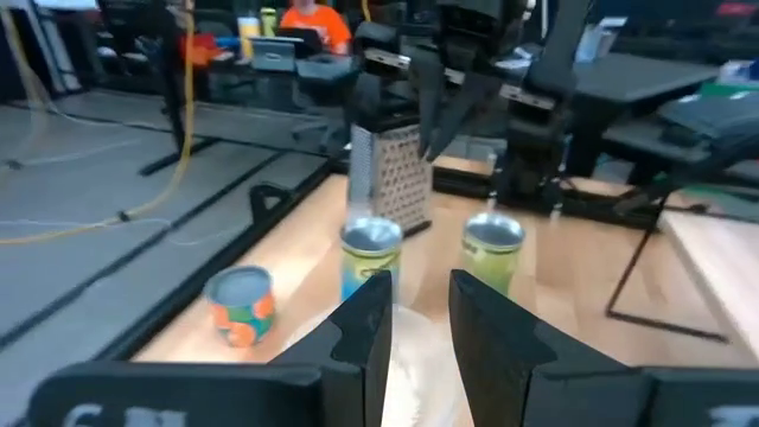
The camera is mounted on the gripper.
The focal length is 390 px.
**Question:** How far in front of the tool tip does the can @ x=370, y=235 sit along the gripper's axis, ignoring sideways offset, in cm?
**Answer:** Approximately 29.1 cm.

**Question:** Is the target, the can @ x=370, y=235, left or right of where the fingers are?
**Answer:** Left, no doubt.

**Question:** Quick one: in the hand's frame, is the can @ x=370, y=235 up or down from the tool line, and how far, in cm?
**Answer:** Move the gripper 10.6 cm down.

